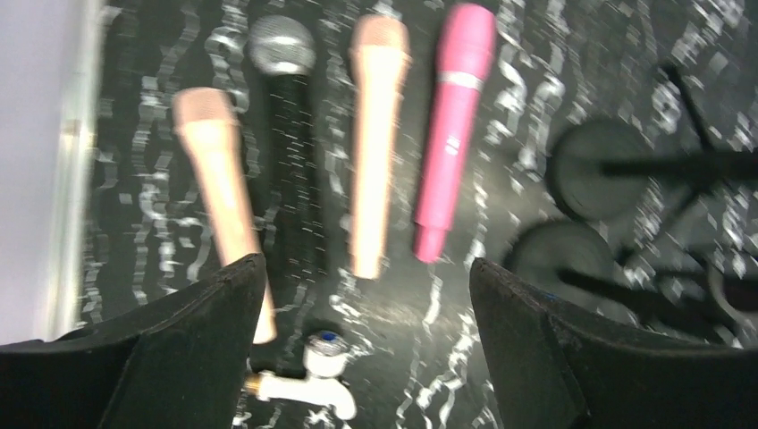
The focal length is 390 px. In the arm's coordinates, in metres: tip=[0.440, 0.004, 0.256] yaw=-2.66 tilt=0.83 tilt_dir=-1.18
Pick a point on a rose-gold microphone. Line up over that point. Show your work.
Rose-gold microphone: at (380, 37)
Spot straight below the gripper: (345, 222)
Offset right in the image ≈ 0.029 m
Offset up in the image ≈ 0.161 m
Image right, in the arm's axes = (cos(yaw), sin(yaw)) = (cos(-2.66), sin(-2.66)) = (-0.886, -0.463)
Image up, in the arm's axes = (-sin(yaw), cos(yaw)) = (0.463, -0.886)
Move = offset right × image right + offset up × image up = 0.029 × (-0.886, -0.463) + 0.161 × (0.463, -0.886) = (0.049, -0.156) m
Goal = tip + move = (0.440, 0.004) + (0.049, -0.156) = (0.489, -0.152) m
Length of the move = √(0.049² + (-0.156)²) = 0.164 m
Already lined up (within 0.02 m)? 0.164 ≥ 0.02, so no
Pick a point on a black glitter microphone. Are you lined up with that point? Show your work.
Black glitter microphone: at (282, 54)
Spot straight below the gripper: (345, 222)
Offset right in the image ≈ -0.052 m
Offset up in the image ≈ 0.144 m
Image right, in the arm's axes = (cos(yaw), sin(yaw)) = (cos(-2.66), sin(-2.66)) = (-0.886, -0.463)
Image up, in the arm's axes = (-sin(yaw), cos(yaw)) = (0.463, -0.886)
Move = offset right × image right + offset up × image up = -0.052 × (-0.886, -0.463) + 0.144 × (0.463, -0.886) = (0.113, -0.104) m
Goal = tip + move = (0.440, 0.004) + (0.113, -0.104) = (0.553, -0.100) m
Length of the move = √(0.113² + (-0.104)²) = 0.154 m
Lined up (within 0.02 m)? 0.154 ≥ 0.02, so no
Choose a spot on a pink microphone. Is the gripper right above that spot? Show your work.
Pink microphone: at (467, 40)
Spot straight below the gripper: (345, 222)
Offset right in the image ≈ 0.106 m
Offset up in the image ≈ 0.164 m
Image right, in the arm's axes = (cos(yaw), sin(yaw)) = (cos(-2.66), sin(-2.66)) = (-0.886, -0.463)
Image up, in the arm's axes = (-sin(yaw), cos(yaw)) = (0.463, -0.886)
Move = offset right × image right + offset up × image up = 0.106 × (-0.886, -0.463) + 0.164 × (0.463, -0.886) = (-0.018, -0.194) m
Goal = tip + move = (0.440, 0.004) + (-0.018, -0.194) = (0.422, -0.190) m
Length of the move = √((-0.018)² + (-0.194)²) = 0.195 m
Lined up (within 0.02 m)? 0.195 ≥ 0.02, so no
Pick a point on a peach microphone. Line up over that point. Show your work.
Peach microphone: at (204, 115)
Spot straight below the gripper: (345, 222)
Offset right in the image ≈ -0.119 m
Offset up in the image ≈ 0.092 m
Image right, in the arm's axes = (cos(yaw), sin(yaw)) = (cos(-2.66), sin(-2.66)) = (-0.886, -0.463)
Image up, in the arm's axes = (-sin(yaw), cos(yaw)) = (0.463, -0.886)
Move = offset right × image right + offset up × image up = -0.119 × (-0.886, -0.463) + 0.092 × (0.463, -0.886) = (0.148, -0.026) m
Goal = tip + move = (0.440, 0.004) + (0.148, -0.026) = (0.588, -0.022) m
Length of the move = √(0.148² + (-0.026)²) = 0.150 m
Already lined up (within 0.02 m)? 0.150 ≥ 0.02, so no
